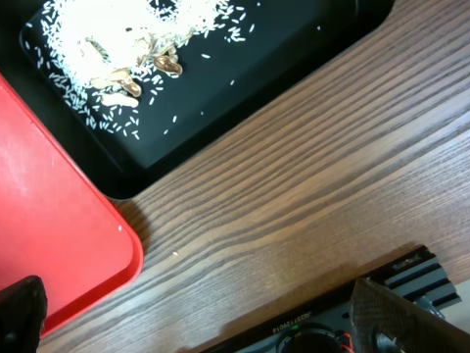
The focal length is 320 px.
1. How far are the tips of the gripper jaws from the red tray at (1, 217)?
A) 1432 mm B) 329 mm C) 537 mm D) 877 mm
B
